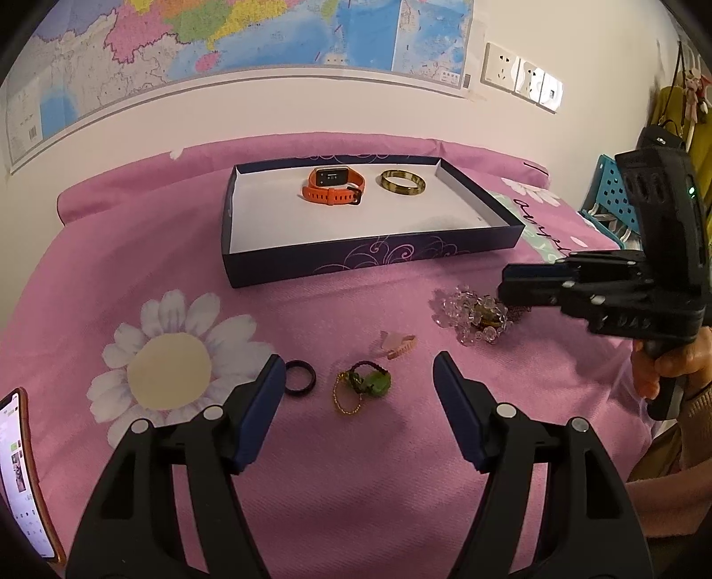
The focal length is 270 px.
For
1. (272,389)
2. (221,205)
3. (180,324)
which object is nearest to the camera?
(272,389)

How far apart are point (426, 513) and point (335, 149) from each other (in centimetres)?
43.5

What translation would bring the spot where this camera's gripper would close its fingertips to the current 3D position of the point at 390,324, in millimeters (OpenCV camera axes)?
(22, -9, 55)

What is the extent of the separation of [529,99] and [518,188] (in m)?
0.221

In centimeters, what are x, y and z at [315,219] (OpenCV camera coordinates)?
(-4.3, -6.8, 26.4)

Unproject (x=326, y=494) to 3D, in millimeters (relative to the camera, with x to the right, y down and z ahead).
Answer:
(-15, 100, 104)

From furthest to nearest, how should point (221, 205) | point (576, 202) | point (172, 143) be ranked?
point (576, 202) → point (172, 143) → point (221, 205)

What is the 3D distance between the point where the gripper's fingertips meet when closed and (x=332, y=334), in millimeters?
48

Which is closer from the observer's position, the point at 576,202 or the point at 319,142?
the point at 319,142

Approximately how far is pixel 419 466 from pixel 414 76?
49.2cm

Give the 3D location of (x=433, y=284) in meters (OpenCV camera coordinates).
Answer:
(0.062, -0.002, 0.219)

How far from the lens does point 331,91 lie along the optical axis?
334mm

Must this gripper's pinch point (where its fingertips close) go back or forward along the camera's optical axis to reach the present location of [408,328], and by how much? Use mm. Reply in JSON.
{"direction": "forward", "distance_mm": 54}

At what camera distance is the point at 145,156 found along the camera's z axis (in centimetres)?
29.7

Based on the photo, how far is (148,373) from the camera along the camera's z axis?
5.13 inches

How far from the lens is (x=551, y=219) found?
1.186ft

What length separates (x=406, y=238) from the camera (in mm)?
214

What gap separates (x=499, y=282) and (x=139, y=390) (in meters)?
0.297

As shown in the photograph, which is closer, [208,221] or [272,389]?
[272,389]

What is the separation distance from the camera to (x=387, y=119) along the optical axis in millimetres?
389

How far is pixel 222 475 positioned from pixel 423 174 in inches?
16.36

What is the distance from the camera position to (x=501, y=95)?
15.14 inches

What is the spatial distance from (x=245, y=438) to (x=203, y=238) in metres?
0.216

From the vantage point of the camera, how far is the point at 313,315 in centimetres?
18.4

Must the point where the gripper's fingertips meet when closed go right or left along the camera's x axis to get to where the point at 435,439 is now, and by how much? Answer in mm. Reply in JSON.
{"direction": "right", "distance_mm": 43}

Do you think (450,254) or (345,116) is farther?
(345,116)

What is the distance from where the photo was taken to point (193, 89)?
262mm
